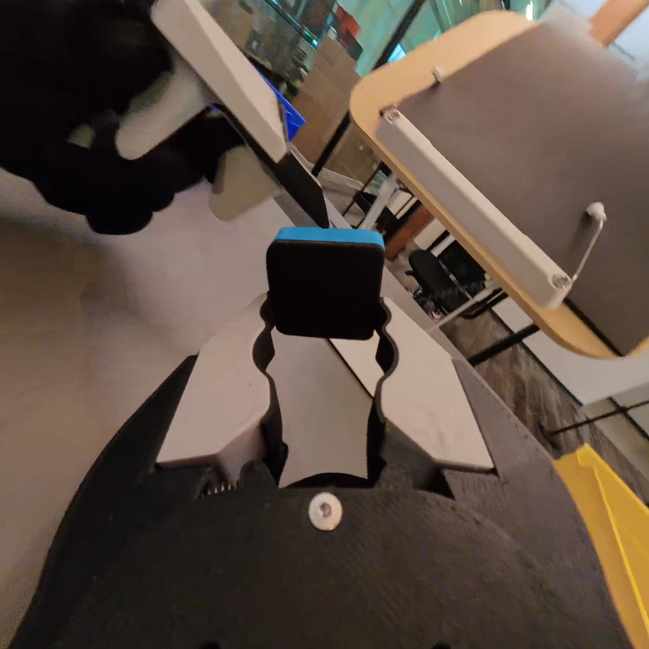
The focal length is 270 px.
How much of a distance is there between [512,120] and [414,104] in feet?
0.301

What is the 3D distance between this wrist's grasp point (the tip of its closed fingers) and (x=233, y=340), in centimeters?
6.7

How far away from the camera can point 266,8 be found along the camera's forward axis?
3691 millimetres

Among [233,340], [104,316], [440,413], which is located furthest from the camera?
[104,316]

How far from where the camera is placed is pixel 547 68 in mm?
272

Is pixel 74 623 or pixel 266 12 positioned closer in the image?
pixel 74 623

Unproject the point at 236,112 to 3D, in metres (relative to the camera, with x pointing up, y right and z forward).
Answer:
(0.070, -0.029, 0.091)

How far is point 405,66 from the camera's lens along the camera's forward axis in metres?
0.276

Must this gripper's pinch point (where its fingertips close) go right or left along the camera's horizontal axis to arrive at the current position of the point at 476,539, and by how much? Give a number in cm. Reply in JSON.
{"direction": "right", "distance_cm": 2.5}

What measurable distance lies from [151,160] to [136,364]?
0.117 m

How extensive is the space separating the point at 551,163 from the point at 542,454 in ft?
0.941

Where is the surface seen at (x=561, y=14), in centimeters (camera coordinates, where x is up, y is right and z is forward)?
(115.6, 88.4, 101.6)

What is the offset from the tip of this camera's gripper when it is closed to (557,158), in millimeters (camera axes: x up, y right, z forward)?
(132, 205, 88)

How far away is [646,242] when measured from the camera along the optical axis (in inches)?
8.55

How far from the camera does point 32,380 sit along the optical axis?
0.135m

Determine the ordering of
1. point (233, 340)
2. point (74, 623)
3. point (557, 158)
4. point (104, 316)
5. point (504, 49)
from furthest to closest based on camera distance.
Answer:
point (504, 49)
point (557, 158)
point (104, 316)
point (233, 340)
point (74, 623)

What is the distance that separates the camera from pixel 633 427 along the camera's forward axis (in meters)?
3.846

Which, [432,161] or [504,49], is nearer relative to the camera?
[432,161]

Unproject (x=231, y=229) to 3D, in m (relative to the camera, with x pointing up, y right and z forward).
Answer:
(0.108, -0.105, 0.308)

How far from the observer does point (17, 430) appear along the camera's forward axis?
0.122 meters

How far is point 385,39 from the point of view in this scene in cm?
425.3

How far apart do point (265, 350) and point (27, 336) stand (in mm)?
141

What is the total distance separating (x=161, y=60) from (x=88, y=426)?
165 mm

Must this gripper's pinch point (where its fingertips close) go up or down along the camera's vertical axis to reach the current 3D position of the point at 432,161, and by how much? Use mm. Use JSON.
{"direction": "up", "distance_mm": 117}

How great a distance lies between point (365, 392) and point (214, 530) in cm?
23.7

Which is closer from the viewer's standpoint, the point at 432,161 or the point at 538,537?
the point at 538,537

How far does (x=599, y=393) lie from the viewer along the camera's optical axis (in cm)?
352.4
